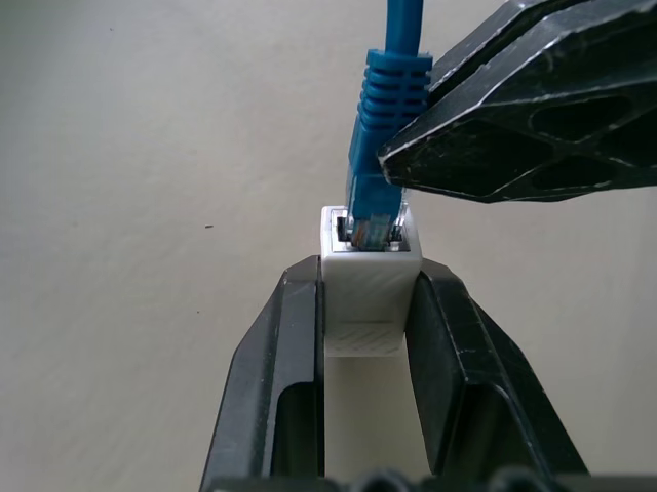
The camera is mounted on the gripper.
I want to know how far the white coupler at (370, 280) is from the camera. About 8.2cm.
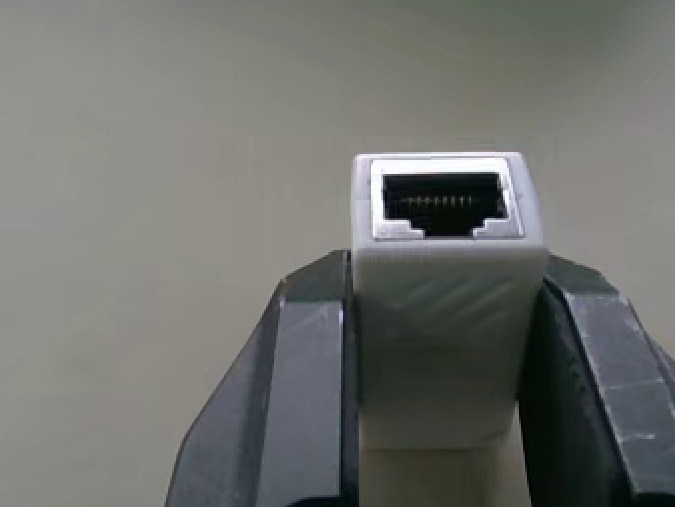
I want to know how far the white coupler at (447, 275) is from the camera. About 7.9cm.
